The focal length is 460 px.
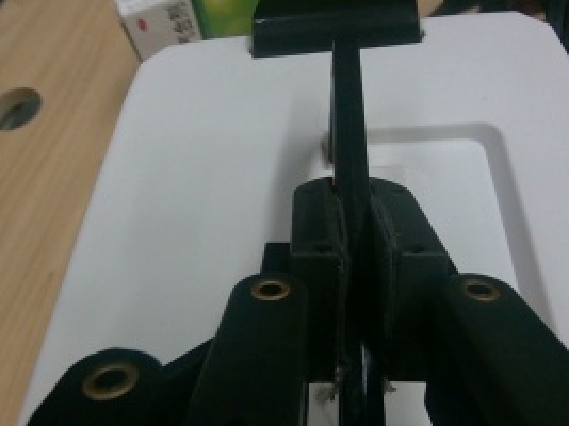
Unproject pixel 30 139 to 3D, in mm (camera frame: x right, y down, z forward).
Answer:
(-218, -64, 405)

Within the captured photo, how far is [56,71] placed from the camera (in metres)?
0.442

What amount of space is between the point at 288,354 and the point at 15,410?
1.026ft

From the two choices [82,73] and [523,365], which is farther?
[82,73]

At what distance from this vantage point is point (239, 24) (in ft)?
1.240

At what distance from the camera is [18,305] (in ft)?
1.096

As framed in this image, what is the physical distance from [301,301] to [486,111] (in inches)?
6.01

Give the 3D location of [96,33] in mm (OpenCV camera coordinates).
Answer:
(-186, -179, 462)

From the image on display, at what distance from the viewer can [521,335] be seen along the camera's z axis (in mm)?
61

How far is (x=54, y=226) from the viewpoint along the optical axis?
1.186 ft

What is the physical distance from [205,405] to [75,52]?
0.477 m

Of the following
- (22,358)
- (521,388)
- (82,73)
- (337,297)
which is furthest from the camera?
(82,73)

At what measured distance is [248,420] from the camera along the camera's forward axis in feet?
0.167

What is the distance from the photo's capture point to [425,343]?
0.253ft

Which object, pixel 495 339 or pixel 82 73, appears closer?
pixel 495 339

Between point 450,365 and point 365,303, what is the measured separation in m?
0.026

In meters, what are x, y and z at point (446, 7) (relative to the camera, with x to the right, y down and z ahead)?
(0.126, -0.160, 0.349)

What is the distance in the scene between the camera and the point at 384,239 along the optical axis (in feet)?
0.265

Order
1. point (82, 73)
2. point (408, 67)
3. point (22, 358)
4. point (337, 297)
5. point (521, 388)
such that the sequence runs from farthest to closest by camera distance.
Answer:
1. point (82, 73)
2. point (22, 358)
3. point (408, 67)
4. point (337, 297)
5. point (521, 388)

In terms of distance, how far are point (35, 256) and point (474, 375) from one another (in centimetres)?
35.9

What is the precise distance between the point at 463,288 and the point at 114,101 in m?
0.404

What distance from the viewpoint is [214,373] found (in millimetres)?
58

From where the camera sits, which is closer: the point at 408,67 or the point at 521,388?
the point at 521,388
